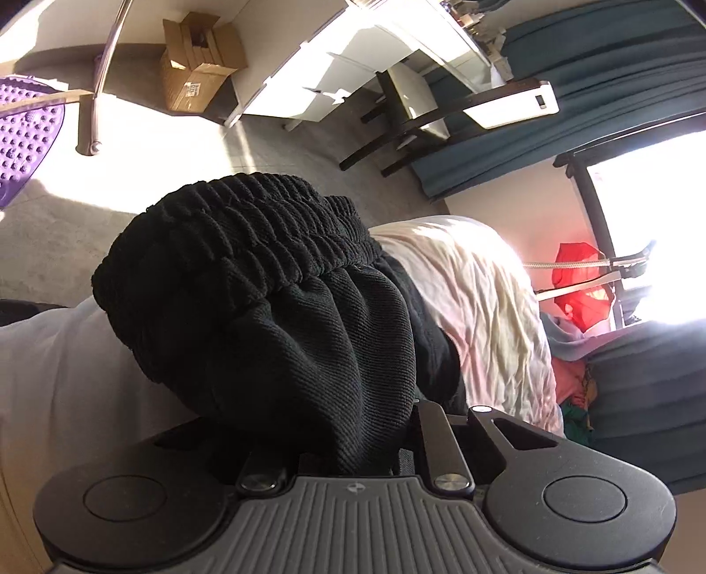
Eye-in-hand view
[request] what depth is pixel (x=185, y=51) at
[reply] 69.2 centimeters
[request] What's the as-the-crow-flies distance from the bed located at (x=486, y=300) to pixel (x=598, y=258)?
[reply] 107.1 centimeters
